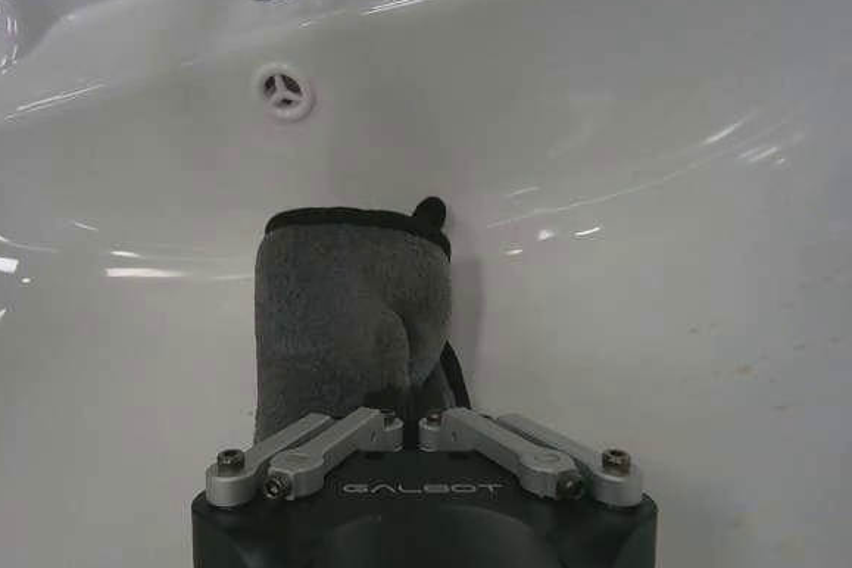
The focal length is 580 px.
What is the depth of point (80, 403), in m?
0.322
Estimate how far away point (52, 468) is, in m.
0.307
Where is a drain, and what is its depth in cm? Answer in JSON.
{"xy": [284, 91], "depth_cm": 26.7}
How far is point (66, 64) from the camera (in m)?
0.324
